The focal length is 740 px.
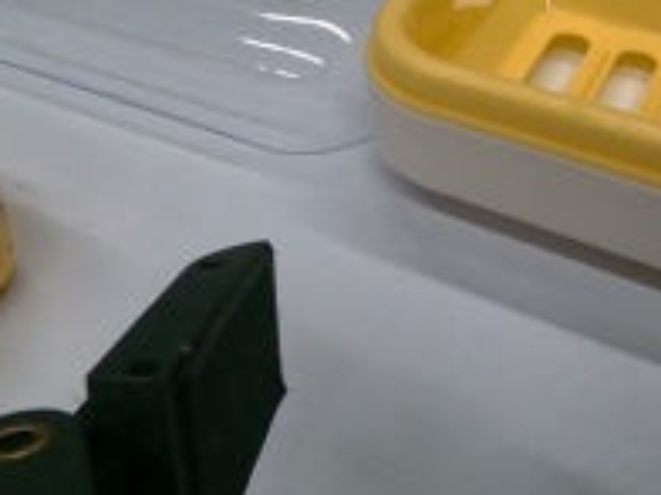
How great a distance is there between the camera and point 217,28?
0.215m

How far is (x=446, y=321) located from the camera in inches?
5.51

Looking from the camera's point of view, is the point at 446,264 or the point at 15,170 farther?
the point at 15,170

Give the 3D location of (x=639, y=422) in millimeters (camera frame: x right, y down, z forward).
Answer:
(54, 31, 121)

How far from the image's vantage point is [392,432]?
12.6 cm

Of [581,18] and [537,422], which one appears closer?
[537,422]

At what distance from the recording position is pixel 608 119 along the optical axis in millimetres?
119

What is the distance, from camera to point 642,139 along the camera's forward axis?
116 mm

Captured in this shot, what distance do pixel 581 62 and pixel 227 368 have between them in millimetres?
139

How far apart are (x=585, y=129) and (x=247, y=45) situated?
114mm

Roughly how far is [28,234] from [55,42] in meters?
0.074

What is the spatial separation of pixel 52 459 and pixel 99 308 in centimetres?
8.8

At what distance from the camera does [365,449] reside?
0.124 metres

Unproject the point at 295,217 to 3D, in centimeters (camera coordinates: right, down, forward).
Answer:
(-0.7, -0.6, 16.2)

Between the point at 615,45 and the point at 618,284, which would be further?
the point at 615,45

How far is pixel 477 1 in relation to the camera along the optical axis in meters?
0.171

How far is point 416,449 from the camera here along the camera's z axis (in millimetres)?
123
